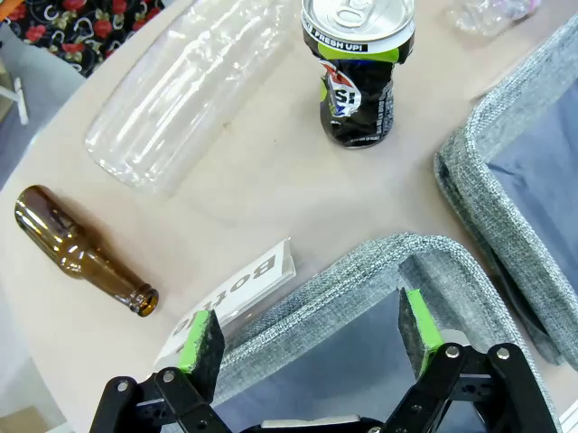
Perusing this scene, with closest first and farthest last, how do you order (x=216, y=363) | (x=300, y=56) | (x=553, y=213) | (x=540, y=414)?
(x=540, y=414), (x=216, y=363), (x=553, y=213), (x=300, y=56)

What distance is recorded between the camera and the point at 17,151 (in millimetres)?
1337

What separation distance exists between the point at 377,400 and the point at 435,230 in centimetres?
14.0

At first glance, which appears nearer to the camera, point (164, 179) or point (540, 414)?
point (540, 414)

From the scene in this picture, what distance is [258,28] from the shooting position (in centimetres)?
27.5

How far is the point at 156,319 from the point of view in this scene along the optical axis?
0.266m

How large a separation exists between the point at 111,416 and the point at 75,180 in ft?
0.993

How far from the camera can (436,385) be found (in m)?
0.076

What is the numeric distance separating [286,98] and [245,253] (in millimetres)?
133

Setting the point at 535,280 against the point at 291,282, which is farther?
the point at 291,282

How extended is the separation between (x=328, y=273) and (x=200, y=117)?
6.88 inches

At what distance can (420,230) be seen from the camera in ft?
0.772

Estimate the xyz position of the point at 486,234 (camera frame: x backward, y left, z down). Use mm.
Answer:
(-175, -120, 8)

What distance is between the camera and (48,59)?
136.0 centimetres

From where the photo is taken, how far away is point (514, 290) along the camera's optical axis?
190 mm

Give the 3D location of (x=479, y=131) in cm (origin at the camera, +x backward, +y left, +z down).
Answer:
(-15.6, -10.5, -5.0)

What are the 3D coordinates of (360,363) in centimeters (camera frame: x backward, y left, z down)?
(-23.0, -5.4, 10.9)

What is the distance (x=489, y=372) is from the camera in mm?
81

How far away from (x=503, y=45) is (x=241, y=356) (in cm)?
34.2

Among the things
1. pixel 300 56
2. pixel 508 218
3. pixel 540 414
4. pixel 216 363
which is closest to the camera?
pixel 540 414

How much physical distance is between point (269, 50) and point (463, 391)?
0.948 feet

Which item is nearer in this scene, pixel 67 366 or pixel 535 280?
pixel 535 280

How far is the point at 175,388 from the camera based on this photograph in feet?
0.280
